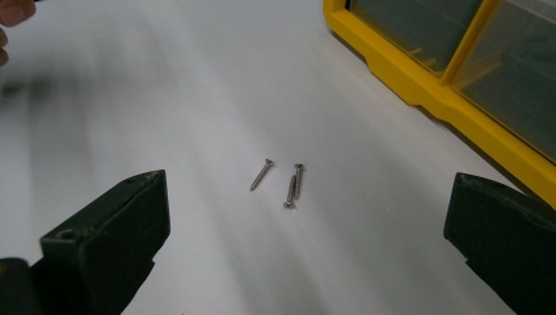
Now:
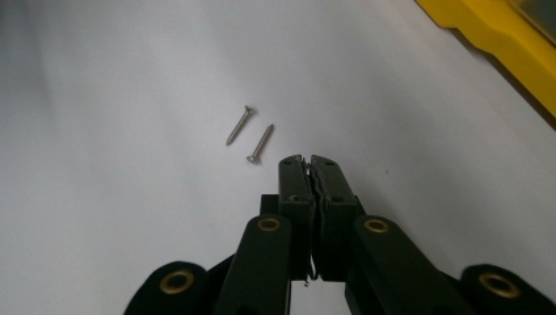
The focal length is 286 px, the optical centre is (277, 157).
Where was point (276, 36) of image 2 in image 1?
[286, 109]
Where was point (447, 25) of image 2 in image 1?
[414, 103]
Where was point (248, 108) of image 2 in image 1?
[269, 160]
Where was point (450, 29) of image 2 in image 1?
[416, 106]
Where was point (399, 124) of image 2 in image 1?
[389, 172]
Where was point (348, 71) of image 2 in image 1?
[345, 135]
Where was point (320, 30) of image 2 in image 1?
[321, 106]
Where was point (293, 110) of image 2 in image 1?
[304, 164]
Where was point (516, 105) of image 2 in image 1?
[472, 158]
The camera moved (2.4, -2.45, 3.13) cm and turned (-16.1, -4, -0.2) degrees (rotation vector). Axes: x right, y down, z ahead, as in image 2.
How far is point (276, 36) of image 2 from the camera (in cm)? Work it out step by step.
Same point in image 1: (286, 109)
Lens distortion: small
Corrected for the turn = (286, 109) rotated by (16.1, 4, 0.2) degrees = (308, 19)
Disparity in x = 308 - 276 = 32 px
Pixels from centre = 308 - 277 = 31 px
Depth = (focal length * move right - pixels from centre * move ahead) / disparity = (286 * 2.4 - 31 * 3.13) / 32 = (686.4 - 97.03) / 32 = 589.37 / 32 = 18.4 cm
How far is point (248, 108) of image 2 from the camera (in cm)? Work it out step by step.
Same point in image 1: (269, 160)
Lens distortion: small
Corrected for the turn = (269, 160) rotated by (16.1, 4, 0.2) degrees = (289, 78)
Disparity in x = 289 - 248 = 41 px
Pixels from centre = 289 - 277 = 12 px
Depth = (focal length * move right - pixels from centre * move ahead) / disparity = (286 * 2.4 - 12 * 3.13) / 41 = (686.4 - 37.56) / 41 = 648.84 / 41 = 15.8 cm
